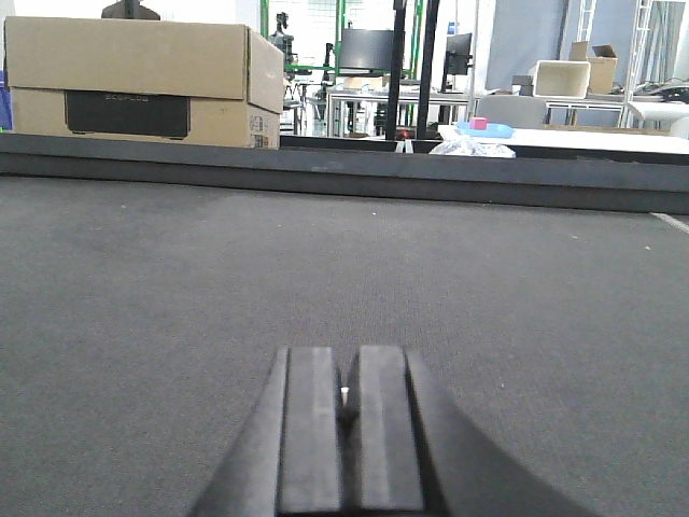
- Which sits further from the lens, the point at (254, 323) or the point at (159, 49)?
- the point at (159, 49)
- What's the distance between the point at (213, 420) and the point at (214, 259) (metres)?
- 0.309 meters
- Tell me the distance from the viewpoint to the point at (213, 420). (in metres)
- 0.361 meters
- Is the point at (214, 259) nearer to the point the photo was taken from than the point at (682, 311)? (Y/N)
- N
- How far away does the point at (1, 309) sit from the point where this was shot (metres)?
- 0.503 meters
